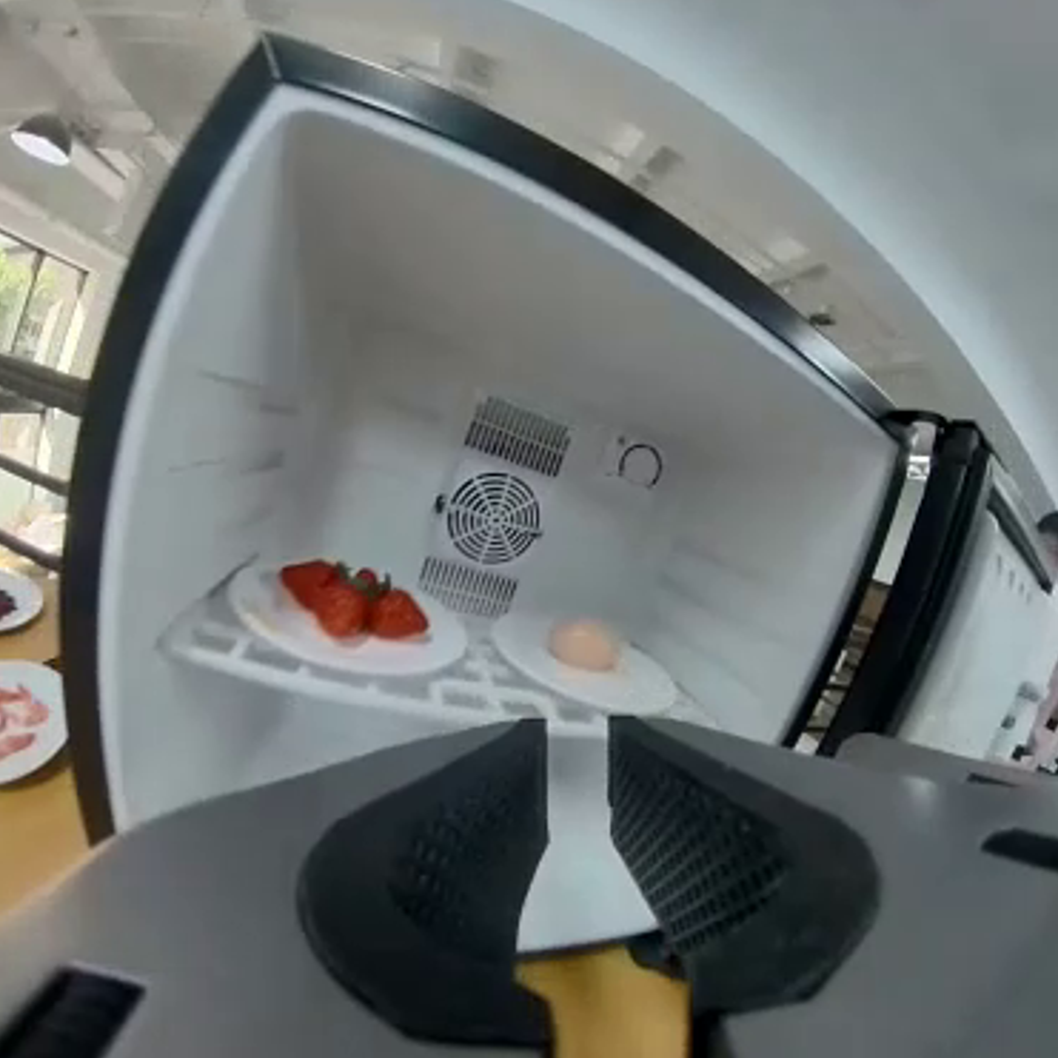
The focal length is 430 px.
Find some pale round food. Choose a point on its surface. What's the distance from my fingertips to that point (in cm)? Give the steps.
Where the fingertips would meet: at (602, 710), depth ≈ 11.0 cm
Pale round food: at (586, 651), depth ≈ 30.9 cm
Ahead = object depth − fingertip depth = 30.9 − 11.0 = 19.9 cm
Right of the fingertips ≈ 0.2 cm
Down from the fingertips ≈ 5.0 cm
Straight-line distance = √(ahead² + right² + down²) = √(19.9² + 0.2² + 5.0²) = 20.5 cm
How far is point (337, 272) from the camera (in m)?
0.205
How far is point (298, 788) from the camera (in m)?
0.064
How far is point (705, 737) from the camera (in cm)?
8.9
